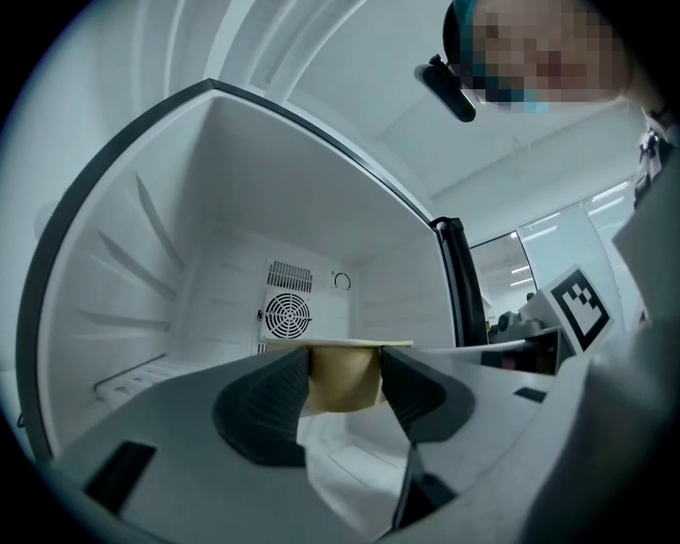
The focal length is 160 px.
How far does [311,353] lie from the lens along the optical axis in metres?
0.092

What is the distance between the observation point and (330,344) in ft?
0.289

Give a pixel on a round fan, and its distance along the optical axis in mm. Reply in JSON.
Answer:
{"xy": [287, 313], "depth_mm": 271}

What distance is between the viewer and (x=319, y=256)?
350 mm

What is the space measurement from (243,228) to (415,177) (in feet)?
9.221

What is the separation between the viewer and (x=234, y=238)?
0.247m

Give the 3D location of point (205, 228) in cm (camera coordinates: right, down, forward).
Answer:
(-22.0, -6.8, 20.8)

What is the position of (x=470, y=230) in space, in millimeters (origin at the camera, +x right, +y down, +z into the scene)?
(2051, -659, 2126)

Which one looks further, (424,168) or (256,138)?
(424,168)

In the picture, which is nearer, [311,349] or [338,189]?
[311,349]

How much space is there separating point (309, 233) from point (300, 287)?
105mm

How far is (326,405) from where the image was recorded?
0.084m

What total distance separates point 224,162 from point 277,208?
3.76 inches

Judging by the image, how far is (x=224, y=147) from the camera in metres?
0.120

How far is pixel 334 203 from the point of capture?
0.212m

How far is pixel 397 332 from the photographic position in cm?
28.2

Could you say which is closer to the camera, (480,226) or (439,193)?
(480,226)

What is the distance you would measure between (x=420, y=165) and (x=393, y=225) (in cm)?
261.3
